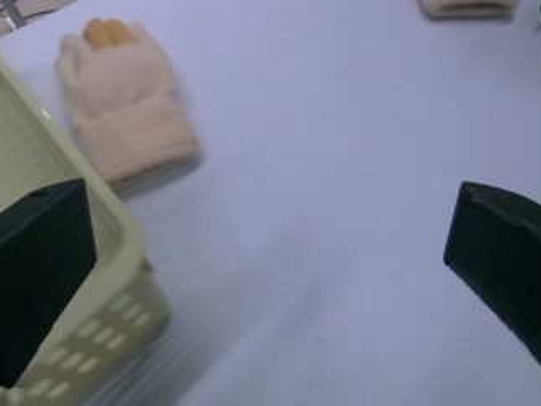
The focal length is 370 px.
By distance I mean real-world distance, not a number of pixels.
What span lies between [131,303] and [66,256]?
9.2 cm

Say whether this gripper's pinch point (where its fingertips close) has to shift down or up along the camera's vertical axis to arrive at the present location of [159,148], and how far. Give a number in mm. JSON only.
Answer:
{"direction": "up", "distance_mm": 31}

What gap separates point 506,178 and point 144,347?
23.9 centimetres

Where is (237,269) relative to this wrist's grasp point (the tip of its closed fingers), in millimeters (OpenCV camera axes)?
(-17, 43, 100)

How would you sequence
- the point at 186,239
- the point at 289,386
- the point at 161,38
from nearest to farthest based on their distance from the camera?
the point at 289,386 < the point at 186,239 < the point at 161,38

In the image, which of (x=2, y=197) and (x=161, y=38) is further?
(x=161, y=38)

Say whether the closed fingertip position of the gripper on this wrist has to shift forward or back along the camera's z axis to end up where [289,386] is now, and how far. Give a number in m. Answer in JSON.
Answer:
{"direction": "forward", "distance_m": 0.068}

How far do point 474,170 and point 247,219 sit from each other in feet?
0.492

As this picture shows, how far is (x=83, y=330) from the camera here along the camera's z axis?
14.1cm

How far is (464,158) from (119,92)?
0.793ft

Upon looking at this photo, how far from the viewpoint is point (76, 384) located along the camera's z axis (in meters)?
0.162

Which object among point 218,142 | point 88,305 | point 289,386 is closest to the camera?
point 88,305

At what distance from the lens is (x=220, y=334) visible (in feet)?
0.620

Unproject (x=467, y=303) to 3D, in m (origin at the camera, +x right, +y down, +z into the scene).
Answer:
(0.103, 0.053, 0.198)

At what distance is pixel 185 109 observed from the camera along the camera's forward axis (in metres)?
0.280

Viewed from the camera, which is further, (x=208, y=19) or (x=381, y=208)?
(x=208, y=19)

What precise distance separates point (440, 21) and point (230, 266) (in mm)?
291

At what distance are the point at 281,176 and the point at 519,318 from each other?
18.3cm

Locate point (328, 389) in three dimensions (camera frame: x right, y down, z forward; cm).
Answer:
(2.7, 8.8, 17.5)

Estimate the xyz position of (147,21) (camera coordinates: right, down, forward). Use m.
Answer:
(-0.120, -0.178, 0.350)

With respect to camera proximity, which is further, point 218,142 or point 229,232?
point 218,142

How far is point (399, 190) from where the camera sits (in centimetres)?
23.8

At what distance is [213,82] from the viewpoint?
0.976 ft

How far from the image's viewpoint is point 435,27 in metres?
0.329

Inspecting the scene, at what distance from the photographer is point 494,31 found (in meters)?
0.324

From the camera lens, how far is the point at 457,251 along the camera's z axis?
0.277 ft

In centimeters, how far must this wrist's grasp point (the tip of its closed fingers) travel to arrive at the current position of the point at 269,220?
11.9
